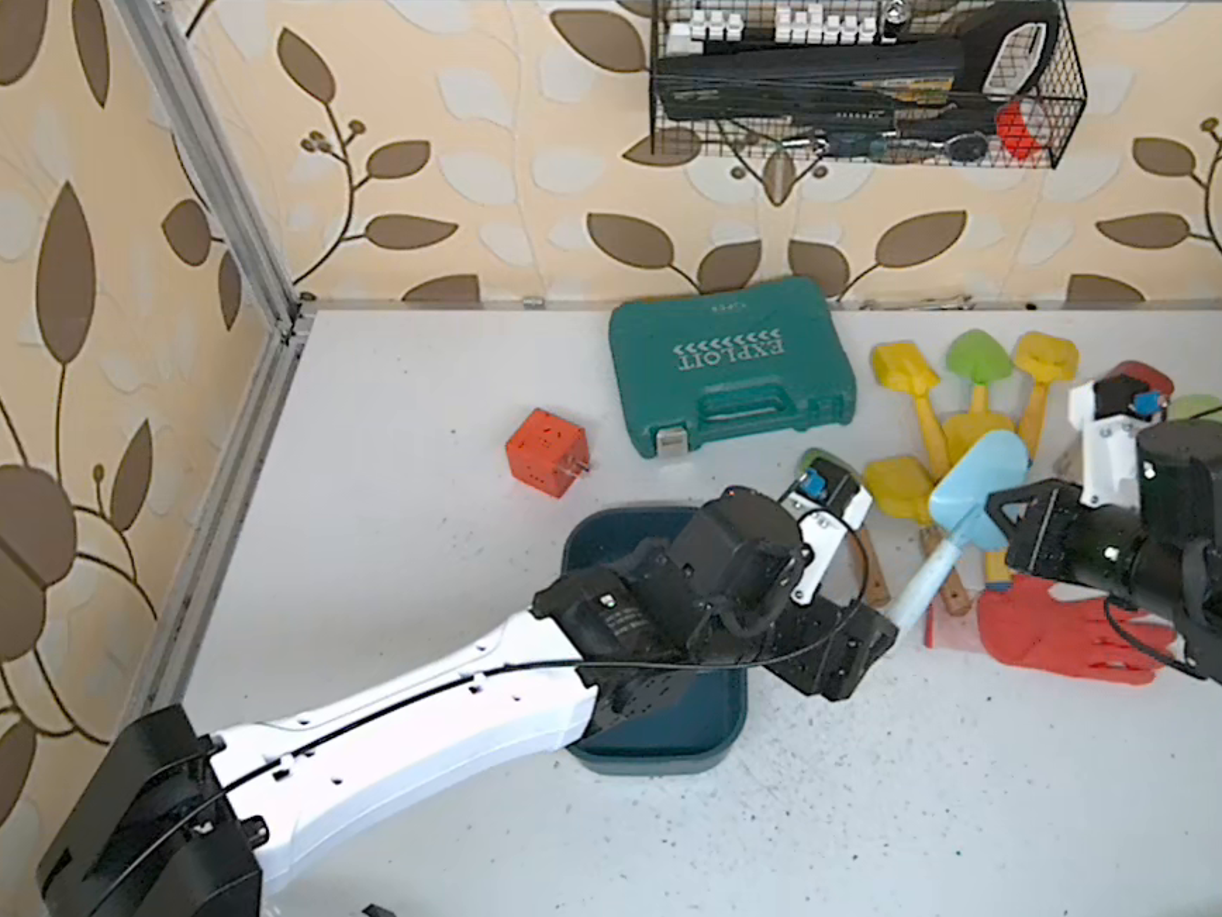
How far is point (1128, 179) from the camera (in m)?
1.12
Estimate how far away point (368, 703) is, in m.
0.48
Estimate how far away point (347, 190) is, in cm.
114.6
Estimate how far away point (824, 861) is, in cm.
84.2
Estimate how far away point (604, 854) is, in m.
0.85
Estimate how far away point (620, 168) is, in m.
1.11
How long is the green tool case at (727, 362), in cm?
25.0
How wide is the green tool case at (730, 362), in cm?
16.8
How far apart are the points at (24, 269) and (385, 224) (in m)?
0.39
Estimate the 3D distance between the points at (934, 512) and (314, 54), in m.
0.74
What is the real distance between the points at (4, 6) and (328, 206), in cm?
38.8
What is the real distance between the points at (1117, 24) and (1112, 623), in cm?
59.9
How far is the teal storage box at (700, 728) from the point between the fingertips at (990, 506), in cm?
29.2
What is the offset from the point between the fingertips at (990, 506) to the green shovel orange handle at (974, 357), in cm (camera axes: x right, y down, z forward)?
8.3, -13.4, 37.6
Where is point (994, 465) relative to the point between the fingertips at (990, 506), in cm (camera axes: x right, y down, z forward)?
0.1, -3.2, -0.8
